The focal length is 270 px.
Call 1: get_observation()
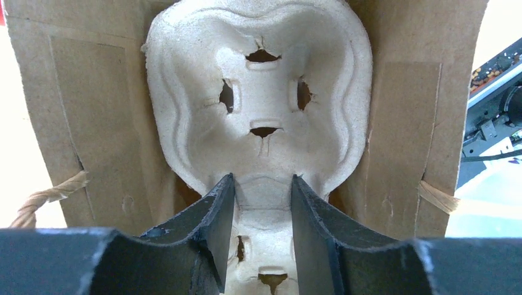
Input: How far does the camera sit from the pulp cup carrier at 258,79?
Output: 14.1 cm
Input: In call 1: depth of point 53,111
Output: 8.7 cm
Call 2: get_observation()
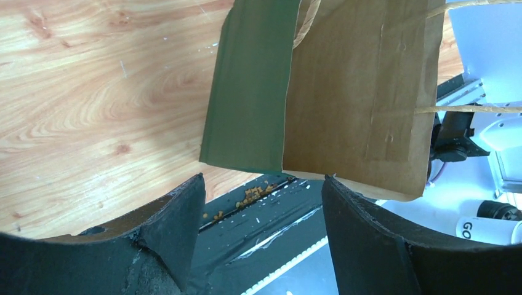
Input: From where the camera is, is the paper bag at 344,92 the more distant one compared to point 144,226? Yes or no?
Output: yes
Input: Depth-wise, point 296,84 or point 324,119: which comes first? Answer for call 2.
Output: point 324,119
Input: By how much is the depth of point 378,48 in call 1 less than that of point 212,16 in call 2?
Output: 27.5 cm
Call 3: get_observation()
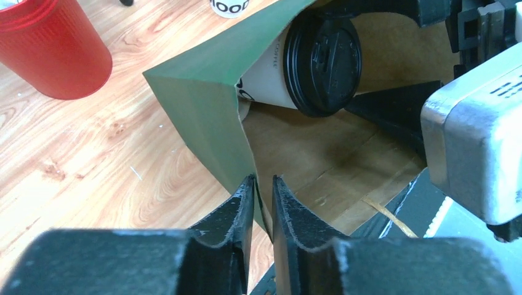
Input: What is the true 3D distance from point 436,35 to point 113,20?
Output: 42.4 cm
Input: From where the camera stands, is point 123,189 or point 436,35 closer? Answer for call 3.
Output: point 436,35
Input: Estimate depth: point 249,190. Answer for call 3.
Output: 12.0 cm
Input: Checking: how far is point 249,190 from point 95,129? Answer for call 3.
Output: 32.2 cm
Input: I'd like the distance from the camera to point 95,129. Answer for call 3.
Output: 35.1 cm
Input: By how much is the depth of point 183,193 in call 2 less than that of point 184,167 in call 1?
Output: 2.7 cm
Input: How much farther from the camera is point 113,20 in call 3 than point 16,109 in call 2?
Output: 9.7 cm
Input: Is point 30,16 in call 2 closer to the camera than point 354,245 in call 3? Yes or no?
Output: no
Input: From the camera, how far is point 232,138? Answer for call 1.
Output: 14.9 cm
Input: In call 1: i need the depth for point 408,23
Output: 10.3 cm
